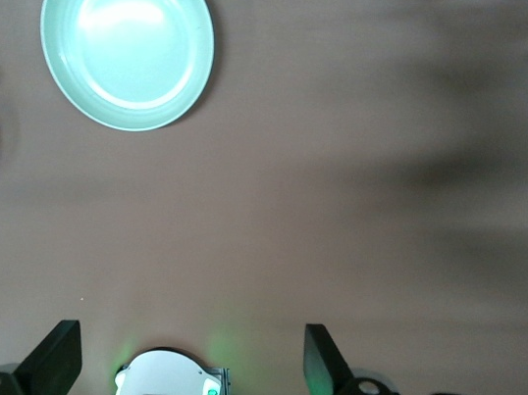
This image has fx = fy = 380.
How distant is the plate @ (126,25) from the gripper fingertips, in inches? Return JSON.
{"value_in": 15.3}

